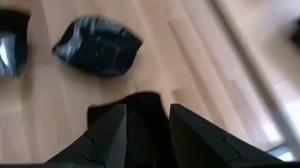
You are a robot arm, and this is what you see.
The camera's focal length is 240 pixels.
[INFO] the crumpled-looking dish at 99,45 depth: 28 cm
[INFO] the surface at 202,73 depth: 35 cm
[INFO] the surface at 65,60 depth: 25 cm
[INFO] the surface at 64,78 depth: 27 cm
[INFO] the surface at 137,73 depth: 31 cm
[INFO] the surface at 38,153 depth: 23 cm
